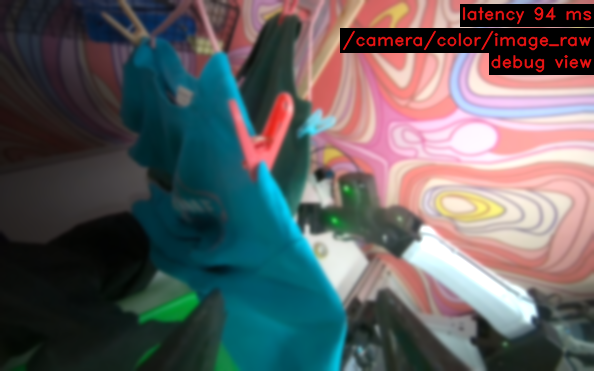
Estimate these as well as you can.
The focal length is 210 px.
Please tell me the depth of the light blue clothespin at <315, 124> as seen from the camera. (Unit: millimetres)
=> 287mm
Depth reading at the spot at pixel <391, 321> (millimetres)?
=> 78mm
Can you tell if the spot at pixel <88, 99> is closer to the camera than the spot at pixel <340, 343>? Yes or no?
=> no
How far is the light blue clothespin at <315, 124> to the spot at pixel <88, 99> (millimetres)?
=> 543mm
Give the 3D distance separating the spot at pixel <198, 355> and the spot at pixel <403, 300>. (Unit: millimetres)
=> 891mm
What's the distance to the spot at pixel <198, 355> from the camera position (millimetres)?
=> 75mm
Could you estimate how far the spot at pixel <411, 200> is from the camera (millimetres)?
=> 669mm
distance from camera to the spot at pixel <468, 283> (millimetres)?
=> 330mm
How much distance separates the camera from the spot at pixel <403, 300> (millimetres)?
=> 772mm
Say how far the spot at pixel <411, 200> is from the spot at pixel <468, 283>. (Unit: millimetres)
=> 365mm
